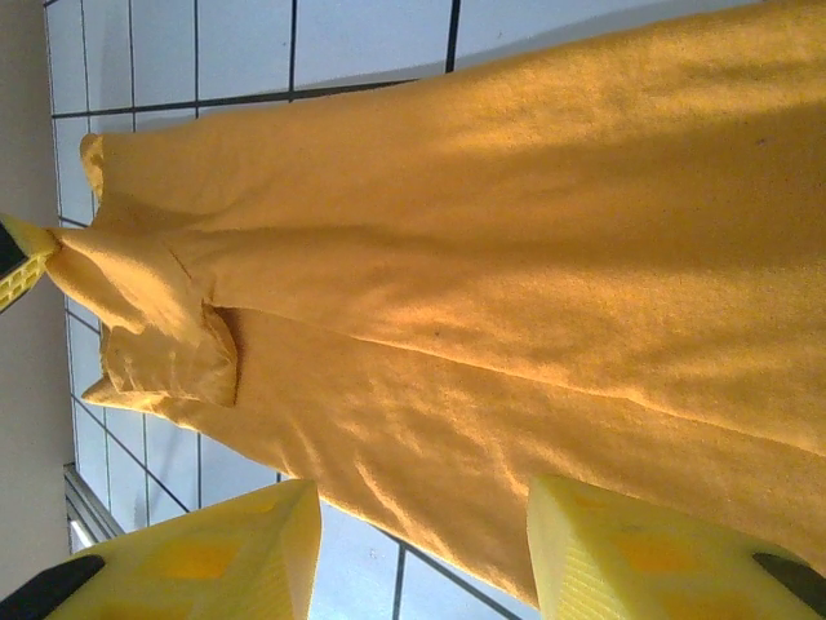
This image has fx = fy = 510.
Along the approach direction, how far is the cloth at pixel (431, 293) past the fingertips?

114 mm.

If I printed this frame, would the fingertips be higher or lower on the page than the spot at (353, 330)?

Lower.

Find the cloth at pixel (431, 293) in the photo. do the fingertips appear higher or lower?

Lower.

